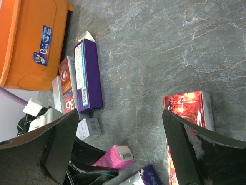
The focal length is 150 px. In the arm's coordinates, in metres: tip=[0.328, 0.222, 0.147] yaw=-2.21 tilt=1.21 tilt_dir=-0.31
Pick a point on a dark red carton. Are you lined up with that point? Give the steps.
Dark red carton: at (188, 106)
Where the gripper would land if lowered vertically: (174, 118)
Offset right in the image ≈ 0.037 m
Offset up in the image ≈ 0.012 m
Image right, in the arm's axes = (cos(yaw), sin(yaw)) = (cos(-2.21), sin(-2.21)) = (-0.597, -0.803)
Image up, in the arm's axes = (-sin(yaw), cos(yaw)) = (0.803, -0.597)
Move = offset right · image right + offset up · image up = 0.037 · (-0.597, -0.803) + 0.012 · (0.803, -0.597) = (-0.012, -0.037) m
Target = tip + move = (0.328, 0.222) + (-0.012, -0.037) = (0.316, 0.185) m
Length of the move = √((-0.012)² + (-0.037)²) = 0.039 m
Lined up (within 0.02 m)? 0.039 ≥ 0.02, so no
